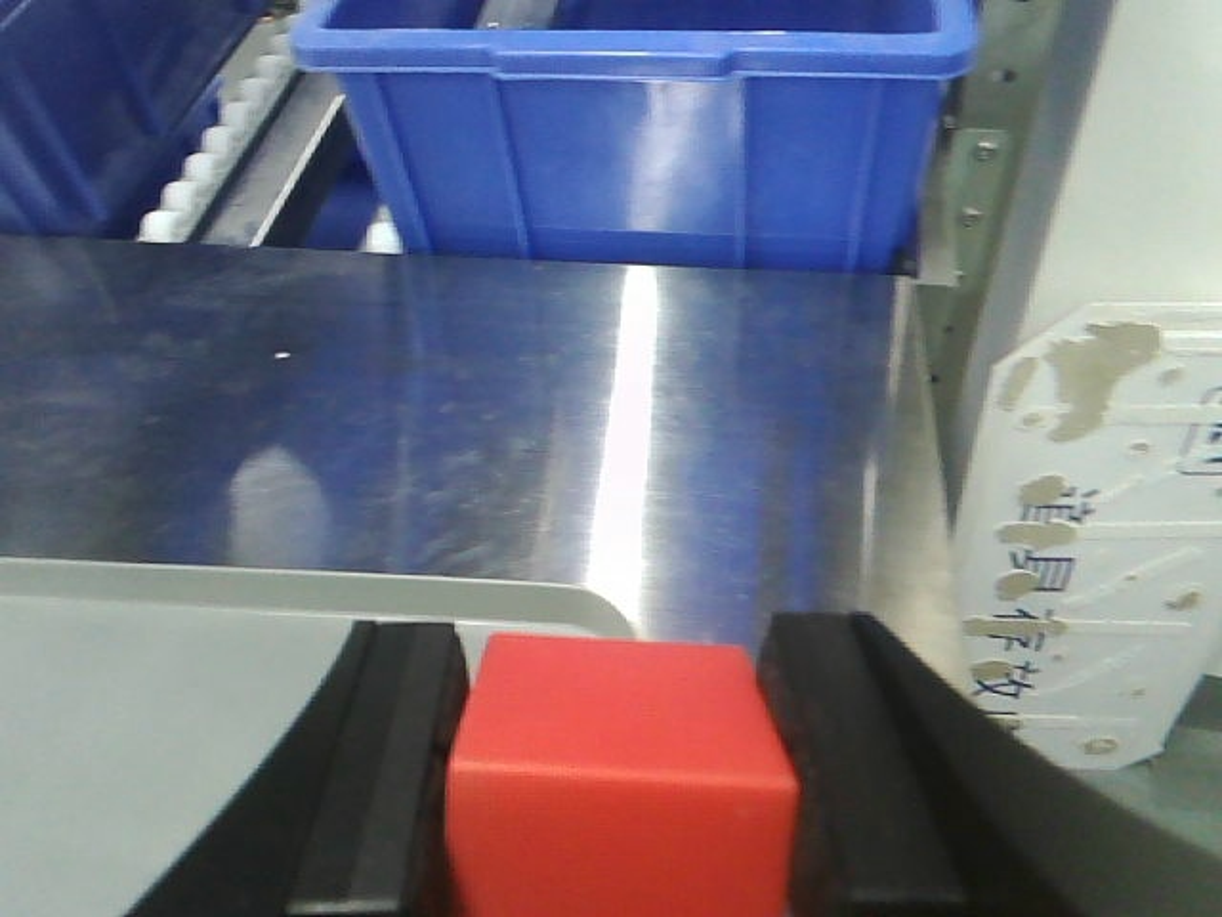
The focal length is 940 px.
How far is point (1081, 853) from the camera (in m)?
0.068
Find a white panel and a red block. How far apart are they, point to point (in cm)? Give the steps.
White panel: at (1098, 516), depth ≈ 91.0 cm
Red block: at (621, 784), depth ≈ 9.1 cm
Difference in the image plane ≈ 47.2 cm
Depth difference = 91.0 − 9.1 = 81.9 cm
Straight-line distance = √(difference in the image plane² + depth difference²) = √(47.2² + 81.9²) = 94.5 cm
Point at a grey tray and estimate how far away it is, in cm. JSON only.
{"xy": [287, 593], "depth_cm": 38.2}
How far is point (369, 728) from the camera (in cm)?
9.2
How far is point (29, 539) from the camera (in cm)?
42.4
